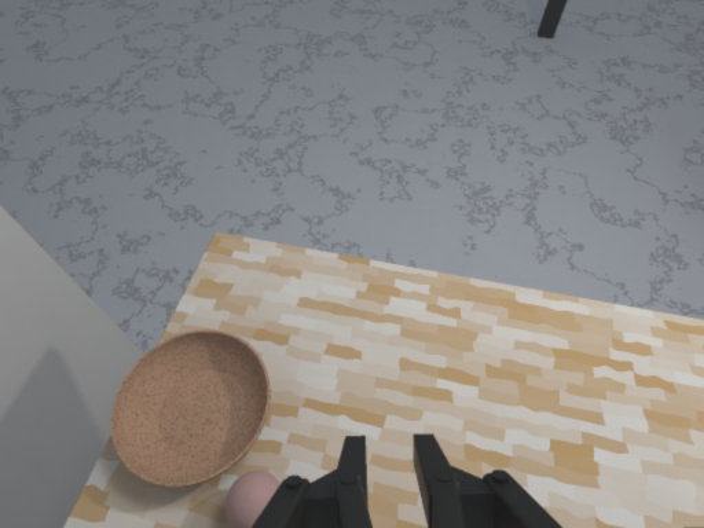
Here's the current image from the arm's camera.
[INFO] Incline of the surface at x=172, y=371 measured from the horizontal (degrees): 37 degrees
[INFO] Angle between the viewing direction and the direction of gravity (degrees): 35 degrees
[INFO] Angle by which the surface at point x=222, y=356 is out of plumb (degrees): 50 degrees
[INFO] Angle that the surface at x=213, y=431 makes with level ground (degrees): 0 degrees
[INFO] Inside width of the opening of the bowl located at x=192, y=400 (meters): 0.135 meters
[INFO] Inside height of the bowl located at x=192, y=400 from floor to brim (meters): 0.033 meters
